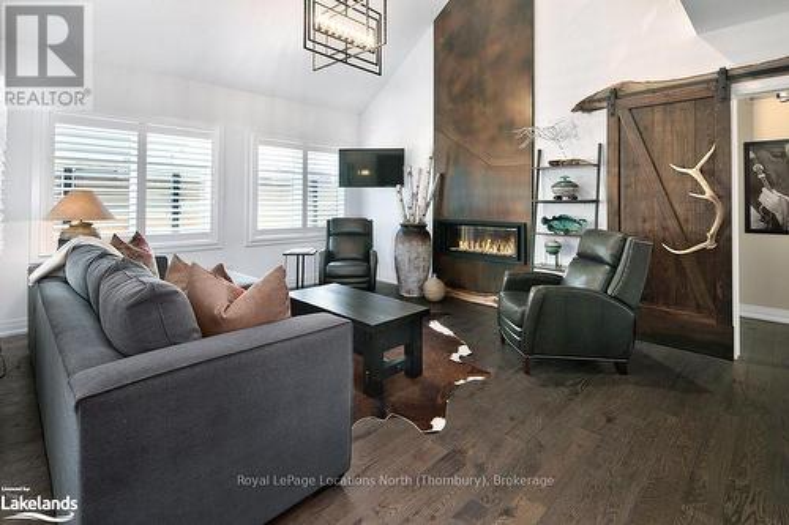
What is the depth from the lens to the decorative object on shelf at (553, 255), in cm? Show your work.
Edge pixels: (556, 239), (554, 269)
Actual span across the view: about 31.1 cm
Span in pixels = sqrt((556 - 554)^2 + (269 - 239)^2) = 30 px
Focal length: about 400 px
Depth = focal length * actual span / span in pixels = 400 * 31.1 / 30 = 414.7 cm
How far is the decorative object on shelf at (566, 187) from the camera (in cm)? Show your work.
Edge pixels: (550, 187), (579, 187)
Actual span across the view: about 29.2 cm
Span in pixels = 579 - 550 = 29 px
Depth = focal length * actual span / span in pixels = 400 * 29.2 / 29 = 402.8 cm
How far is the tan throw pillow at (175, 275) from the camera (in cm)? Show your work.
Edge pixels: (173, 254), (185, 291)
Actual span across the view: about 18.6 cm
Span in pixels = sqrt((185 - 173)^2 + (291 - 254)^2) = 39 px
Depth = focal length * actual span / span in pixels = 400 * 18.6 / 39 = 190.8 cm
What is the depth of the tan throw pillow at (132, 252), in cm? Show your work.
Edge pixels: (110, 242), (158, 269)
Actual span across the view: about 34.4 cm
Span in pixels = sqrt((158 - 110)^2 + (269 - 242)^2) = 55 px
Depth = focal length * actual span / span in pixels = 400 * 34.4 / 55 = 250.2 cm
